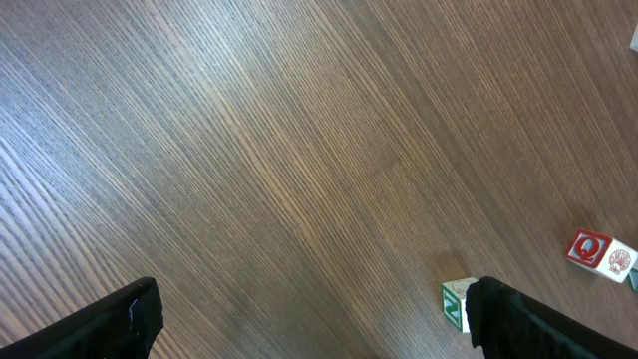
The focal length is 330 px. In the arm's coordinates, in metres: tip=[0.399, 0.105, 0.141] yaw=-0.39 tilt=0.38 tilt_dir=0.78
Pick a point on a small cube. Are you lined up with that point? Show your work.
Small cube: at (455, 288)
Where the gripper would land: (288, 202)
Gap right in the image ~ 0.135 m
Gap up in the image ~ -0.072 m
Image right, in the arm's axes = (cos(yaw), sin(yaw)) = (cos(-0.39), sin(-0.39)) = (0.925, -0.380)
Image up, in the arm's axes = (-sin(yaw), cos(yaw)) = (0.380, 0.925)
Move = gap right * image right + gap up * image up = 0.135 * (0.925, -0.380) + (-0.072) * (0.380, 0.925) = (0.098, -0.118) m
New position = tip + move = (0.399, 0.105) + (0.098, -0.118) = (0.497, -0.013) m
Length of the move = sqrt(0.098**2 + (-0.118)**2) = 0.153 m
Lined up (within 0.02 m)? 0.153 >= 0.02, so no
